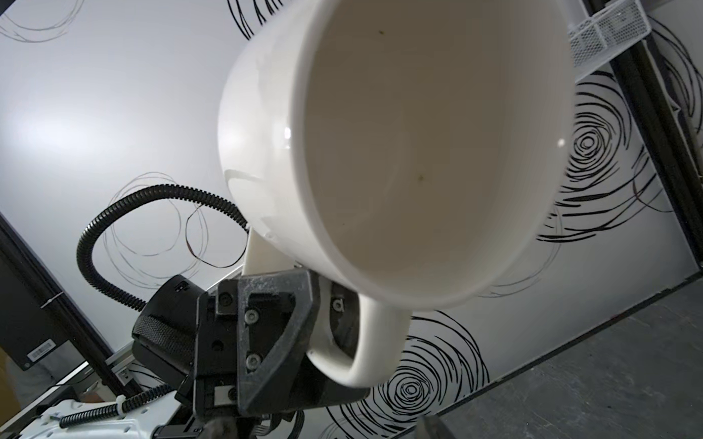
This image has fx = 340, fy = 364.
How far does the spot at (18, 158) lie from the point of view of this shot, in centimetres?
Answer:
56.2 cm
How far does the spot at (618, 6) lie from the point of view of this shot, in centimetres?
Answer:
47.6 cm
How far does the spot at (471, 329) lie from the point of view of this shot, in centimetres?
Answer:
64.8 cm
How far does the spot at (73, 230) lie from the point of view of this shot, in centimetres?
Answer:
58.7 cm
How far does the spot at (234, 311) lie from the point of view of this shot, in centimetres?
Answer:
18.0 cm
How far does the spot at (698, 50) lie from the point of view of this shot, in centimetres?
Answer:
51.5 cm
